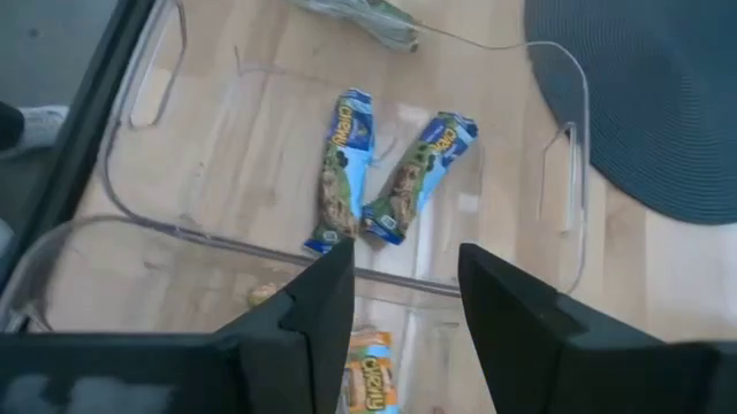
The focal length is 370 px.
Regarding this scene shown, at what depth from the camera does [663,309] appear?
13.57 inches

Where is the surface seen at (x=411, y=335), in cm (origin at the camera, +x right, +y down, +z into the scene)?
(3.4, 10.0, 28.5)

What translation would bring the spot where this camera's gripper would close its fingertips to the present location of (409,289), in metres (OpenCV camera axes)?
(0.023, 0.048, 0.183)

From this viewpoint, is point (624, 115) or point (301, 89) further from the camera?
point (624, 115)

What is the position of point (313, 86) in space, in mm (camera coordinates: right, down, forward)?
(-45, -99, 314)

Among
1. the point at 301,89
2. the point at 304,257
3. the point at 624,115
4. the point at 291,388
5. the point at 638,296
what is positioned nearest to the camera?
the point at 291,388

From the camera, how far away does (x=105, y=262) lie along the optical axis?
0.248 meters

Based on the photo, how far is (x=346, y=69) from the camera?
32.5cm

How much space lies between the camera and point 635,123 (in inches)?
15.17

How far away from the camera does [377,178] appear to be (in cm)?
30.4

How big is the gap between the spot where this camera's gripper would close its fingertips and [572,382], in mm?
58

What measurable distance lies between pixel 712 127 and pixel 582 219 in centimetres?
21.8

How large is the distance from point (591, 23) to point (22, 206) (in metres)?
0.537

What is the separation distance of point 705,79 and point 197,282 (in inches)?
22.41

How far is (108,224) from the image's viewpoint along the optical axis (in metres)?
0.254

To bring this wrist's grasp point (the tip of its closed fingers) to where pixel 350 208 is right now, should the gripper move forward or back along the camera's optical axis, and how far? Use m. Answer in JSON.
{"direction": "forward", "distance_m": 0.158}

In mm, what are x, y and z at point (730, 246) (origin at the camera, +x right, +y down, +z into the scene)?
(375, 44, 381)

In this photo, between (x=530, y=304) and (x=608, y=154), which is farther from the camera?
(x=608, y=154)

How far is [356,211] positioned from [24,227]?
21.5 centimetres

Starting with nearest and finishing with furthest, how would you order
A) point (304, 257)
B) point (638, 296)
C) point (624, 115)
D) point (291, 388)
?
1. point (291, 388)
2. point (304, 257)
3. point (638, 296)
4. point (624, 115)

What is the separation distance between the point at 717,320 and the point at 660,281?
0.071 m

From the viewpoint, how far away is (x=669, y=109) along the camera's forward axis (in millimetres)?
401

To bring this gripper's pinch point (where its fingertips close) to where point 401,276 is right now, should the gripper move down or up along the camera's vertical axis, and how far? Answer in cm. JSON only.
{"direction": "down", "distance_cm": 3.8}

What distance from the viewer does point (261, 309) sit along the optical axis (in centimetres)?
6.8

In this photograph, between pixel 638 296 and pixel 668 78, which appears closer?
pixel 638 296

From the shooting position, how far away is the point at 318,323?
0.069m

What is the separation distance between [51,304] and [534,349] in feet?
0.950
